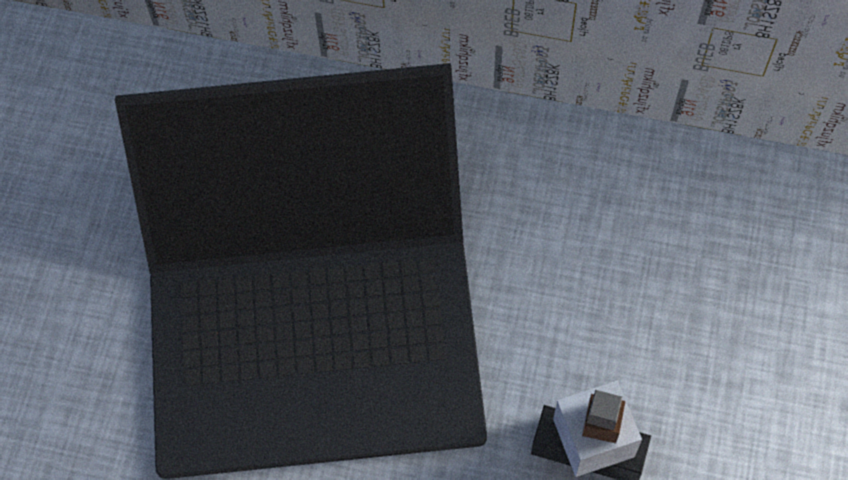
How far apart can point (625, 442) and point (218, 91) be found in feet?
1.675

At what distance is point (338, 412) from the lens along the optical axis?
1.459 m

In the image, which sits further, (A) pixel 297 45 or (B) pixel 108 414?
(A) pixel 297 45

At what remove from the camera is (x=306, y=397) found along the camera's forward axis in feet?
4.811

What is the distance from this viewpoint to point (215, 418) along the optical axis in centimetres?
145.9

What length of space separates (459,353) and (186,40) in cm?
48.4

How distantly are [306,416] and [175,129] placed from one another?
311 millimetres

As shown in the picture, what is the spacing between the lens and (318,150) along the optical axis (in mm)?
1464

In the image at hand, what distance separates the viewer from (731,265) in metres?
1.529

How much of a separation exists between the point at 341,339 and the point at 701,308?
37.0 centimetres

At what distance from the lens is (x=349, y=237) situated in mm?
1519

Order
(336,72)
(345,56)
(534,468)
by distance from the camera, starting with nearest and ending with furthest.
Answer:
(534,468), (336,72), (345,56)

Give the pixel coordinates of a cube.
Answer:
(589, 448)

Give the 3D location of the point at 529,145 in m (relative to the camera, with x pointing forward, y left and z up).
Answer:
(1.590, -0.114, 0.102)

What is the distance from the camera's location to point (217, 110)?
1.433m

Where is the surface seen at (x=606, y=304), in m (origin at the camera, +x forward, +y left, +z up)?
(1.514, -0.188, -0.066)

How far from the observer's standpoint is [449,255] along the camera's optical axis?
5.006 feet

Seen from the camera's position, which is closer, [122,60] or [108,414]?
[108,414]
